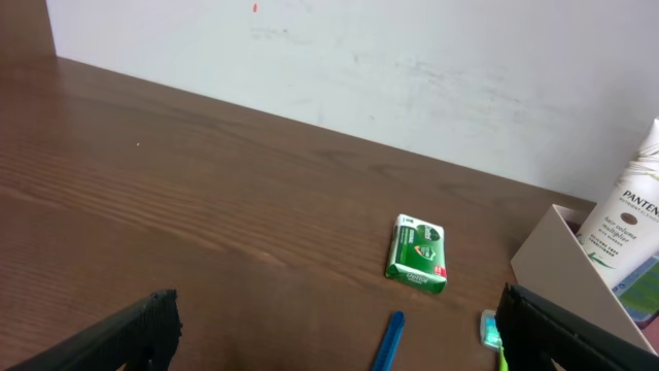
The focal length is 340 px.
[request] Relative to the gripper's fingertips, which is farther away, the box at (554, 271) or the soap bar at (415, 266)?
[reply] The box.
[request] so is the tube within 18 inches of the fingertips in a straight line or what? Reply YES or NO.
[reply] YES.
